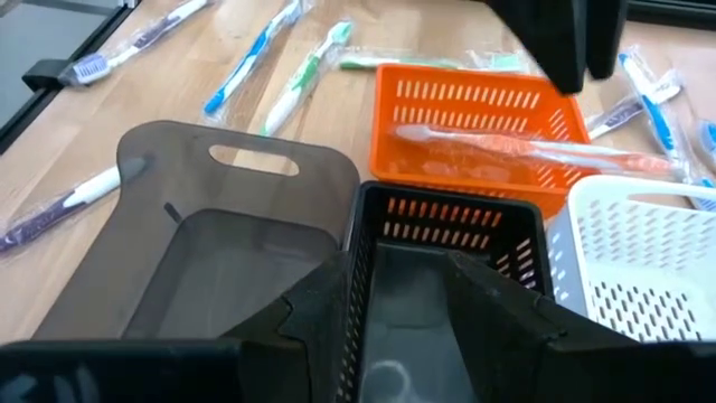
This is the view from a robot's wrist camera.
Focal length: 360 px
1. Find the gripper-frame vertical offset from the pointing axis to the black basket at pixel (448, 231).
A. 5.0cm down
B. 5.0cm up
A. 5.0cm down
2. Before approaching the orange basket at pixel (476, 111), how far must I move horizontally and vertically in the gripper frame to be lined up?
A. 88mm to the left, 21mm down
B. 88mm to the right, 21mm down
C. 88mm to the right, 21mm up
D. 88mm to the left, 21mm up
C. 88mm to the right, 21mm up
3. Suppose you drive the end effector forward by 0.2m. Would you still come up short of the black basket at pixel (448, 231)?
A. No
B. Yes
A. No
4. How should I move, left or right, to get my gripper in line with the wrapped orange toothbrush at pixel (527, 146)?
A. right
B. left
A. right
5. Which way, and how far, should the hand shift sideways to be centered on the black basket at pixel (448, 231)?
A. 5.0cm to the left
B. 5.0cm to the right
B. 5.0cm to the right
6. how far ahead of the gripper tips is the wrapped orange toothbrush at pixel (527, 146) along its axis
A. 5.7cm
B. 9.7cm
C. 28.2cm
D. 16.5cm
D. 16.5cm
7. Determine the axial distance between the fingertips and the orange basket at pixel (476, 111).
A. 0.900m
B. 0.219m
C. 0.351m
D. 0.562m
B. 0.219m
